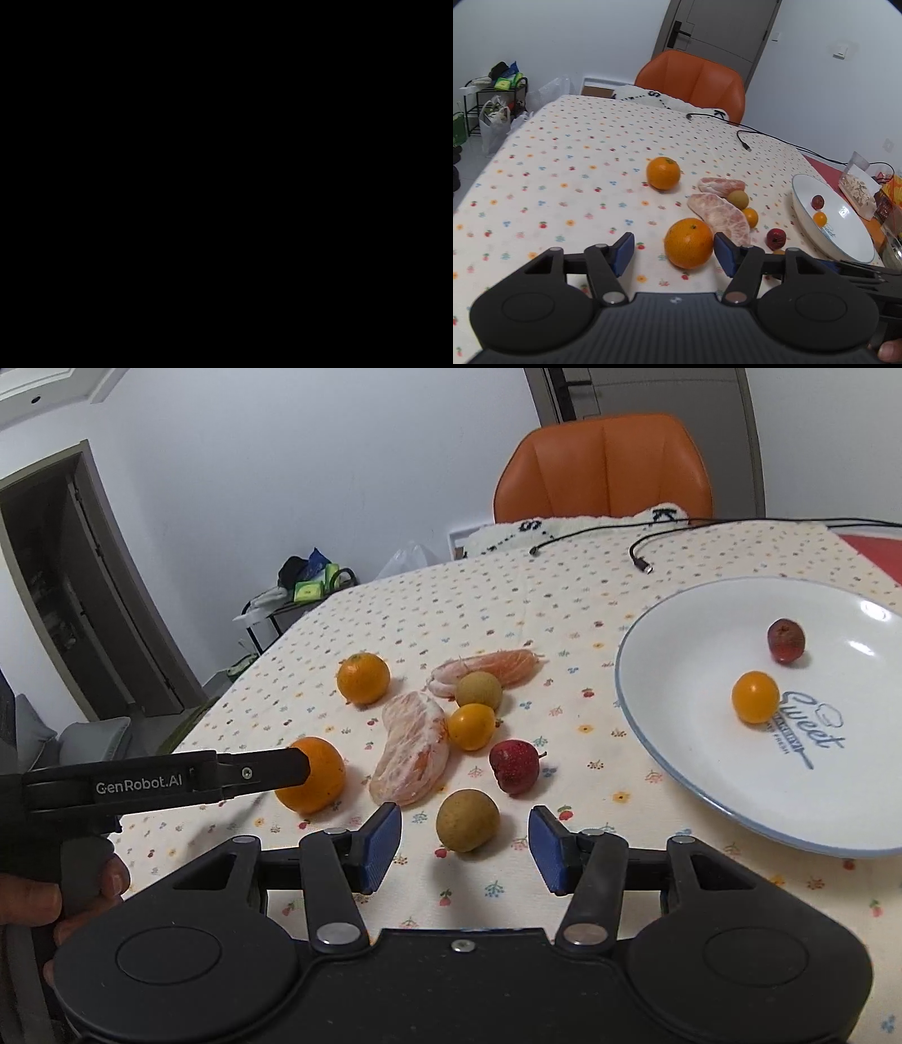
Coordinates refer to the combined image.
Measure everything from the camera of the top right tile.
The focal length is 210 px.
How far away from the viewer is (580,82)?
1.386 m

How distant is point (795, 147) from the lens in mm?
634

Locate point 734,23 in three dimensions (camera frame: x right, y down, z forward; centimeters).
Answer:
(48.1, -133.9, 126.1)

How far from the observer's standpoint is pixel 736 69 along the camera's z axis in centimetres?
154.7

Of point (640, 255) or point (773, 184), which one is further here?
point (773, 184)

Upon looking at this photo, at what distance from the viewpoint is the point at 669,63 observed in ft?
2.599

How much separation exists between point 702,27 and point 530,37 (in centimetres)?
137.5

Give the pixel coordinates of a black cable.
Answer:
[745,147]

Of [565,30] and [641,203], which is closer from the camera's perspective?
[641,203]

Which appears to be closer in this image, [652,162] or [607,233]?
[607,233]

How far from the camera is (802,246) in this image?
0.771 feet

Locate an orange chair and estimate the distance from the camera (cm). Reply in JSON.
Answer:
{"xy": [694, 78], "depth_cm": 83.3}

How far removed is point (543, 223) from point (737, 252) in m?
0.157

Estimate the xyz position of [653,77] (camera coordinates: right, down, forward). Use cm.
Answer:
(-9.2, -45.7, 78.3)

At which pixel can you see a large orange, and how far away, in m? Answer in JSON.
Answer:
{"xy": [689, 243], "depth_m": 0.151}

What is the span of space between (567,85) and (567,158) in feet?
4.440

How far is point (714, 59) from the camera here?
4.811ft

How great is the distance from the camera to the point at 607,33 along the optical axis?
1183 millimetres

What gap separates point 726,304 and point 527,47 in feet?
6.332

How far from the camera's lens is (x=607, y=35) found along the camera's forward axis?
3.929 ft
